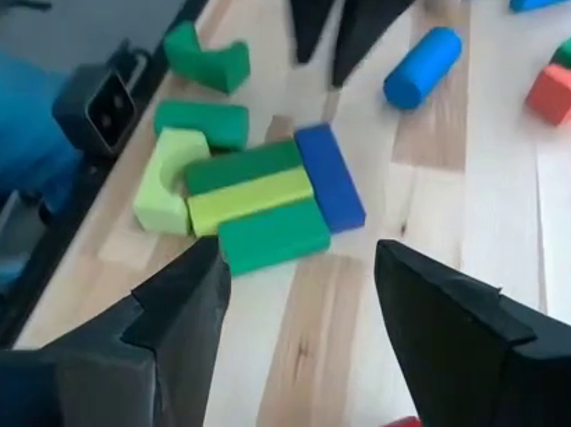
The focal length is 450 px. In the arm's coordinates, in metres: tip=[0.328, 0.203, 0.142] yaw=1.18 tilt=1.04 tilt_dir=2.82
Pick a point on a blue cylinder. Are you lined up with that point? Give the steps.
Blue cylinder: pixel (422, 66)
Where the gripper would land if lowered vertically: (316, 399)
Gap right in the image: about 0.088 m
Gap up in the image: about 0.198 m
Image right, in the arm's axes = (cos(yaw), sin(yaw)) = (cos(1.18), sin(1.18)) = (0.381, 0.925)
Image up, in the arm's axes = (-sin(yaw), cos(yaw)) = (-0.925, 0.381)
Move = gap right * image right + gap up * image up = 0.088 * (0.381, 0.925) + 0.198 * (-0.925, 0.381) = (-0.150, 0.157) m
New position = tip + move = (0.328, 0.203) + (-0.150, 0.157) = (0.178, 0.360) m
Length of the move = sqrt((-0.150)^2 + 0.157^2) = 0.217 m
Lined up (within 0.02 m)? 0.217 >= 0.02, so no
